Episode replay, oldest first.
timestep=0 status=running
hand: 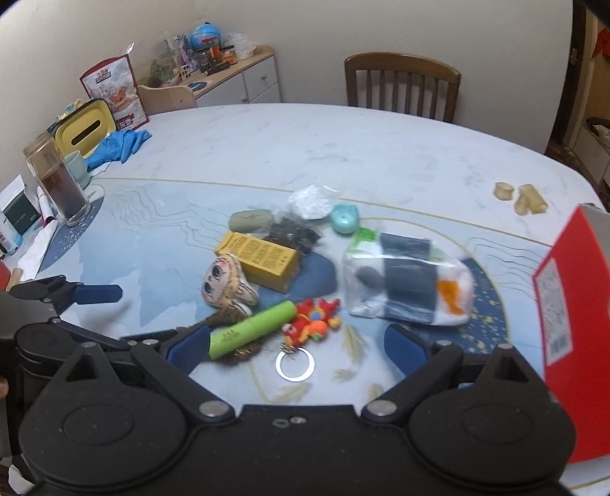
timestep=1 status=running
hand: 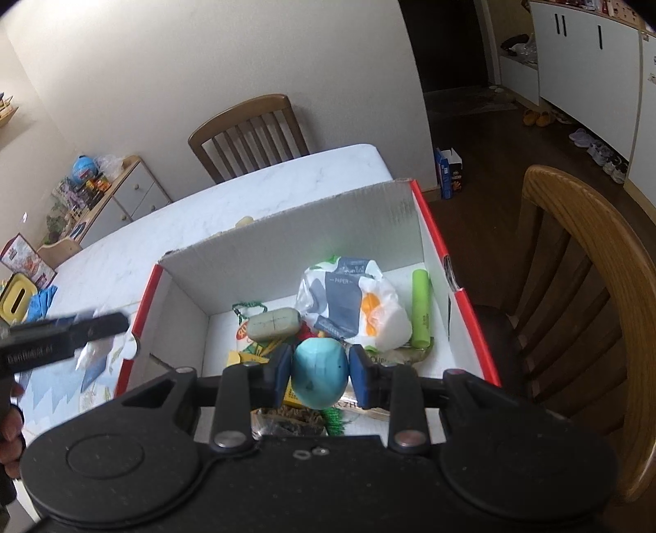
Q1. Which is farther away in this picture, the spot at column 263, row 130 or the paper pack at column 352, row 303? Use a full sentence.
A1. Of the spot at column 263, row 130 and the paper pack at column 352, row 303, the more remote from the camera is the spot at column 263, row 130.

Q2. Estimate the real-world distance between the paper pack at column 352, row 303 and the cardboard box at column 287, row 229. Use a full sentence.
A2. As the crow flies, the paper pack at column 352, row 303 to the cardboard box at column 287, row 229 is 9.7cm.

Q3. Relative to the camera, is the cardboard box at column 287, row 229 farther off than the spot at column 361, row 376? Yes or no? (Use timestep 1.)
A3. yes

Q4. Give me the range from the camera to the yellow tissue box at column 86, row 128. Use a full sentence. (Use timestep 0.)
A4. The range from the camera to the yellow tissue box at column 86, row 128 is 51.5cm.

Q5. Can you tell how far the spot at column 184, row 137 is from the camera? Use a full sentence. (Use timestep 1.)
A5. The spot at column 184, row 137 lies at roughly 117.0cm from the camera.

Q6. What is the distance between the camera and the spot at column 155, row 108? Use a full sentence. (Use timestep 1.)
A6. The distance from the camera to the spot at column 155, row 108 is 103.8cm.

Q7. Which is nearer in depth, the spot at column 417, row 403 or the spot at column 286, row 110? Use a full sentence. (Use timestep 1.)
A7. In the comparison between the spot at column 417, row 403 and the spot at column 286, row 110, the closer to the camera is the spot at column 417, row 403.

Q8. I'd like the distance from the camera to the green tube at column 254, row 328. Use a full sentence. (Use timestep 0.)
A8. The estimated depth of the green tube at column 254, row 328 from the camera is 22.2cm.

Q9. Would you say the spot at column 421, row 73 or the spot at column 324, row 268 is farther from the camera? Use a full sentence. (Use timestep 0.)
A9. Between the spot at column 421, row 73 and the spot at column 324, row 268, the object deeper in the scene is the spot at column 421, row 73.

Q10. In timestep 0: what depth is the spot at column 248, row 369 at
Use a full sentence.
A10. The camera depth at the spot at column 248, row 369 is 22.5cm.

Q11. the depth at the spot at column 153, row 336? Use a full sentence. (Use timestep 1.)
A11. The spot at column 153, row 336 appears at a camera distance of 27.0cm.

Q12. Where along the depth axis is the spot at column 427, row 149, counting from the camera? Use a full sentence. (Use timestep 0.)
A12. Looking through the camera, the spot at column 427, row 149 is about 41.0cm away.

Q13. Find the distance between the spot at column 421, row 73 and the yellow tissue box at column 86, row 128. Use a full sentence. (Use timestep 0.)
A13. Measured point to point, the spot at column 421, row 73 and the yellow tissue box at column 86, row 128 are 113.5cm apart.

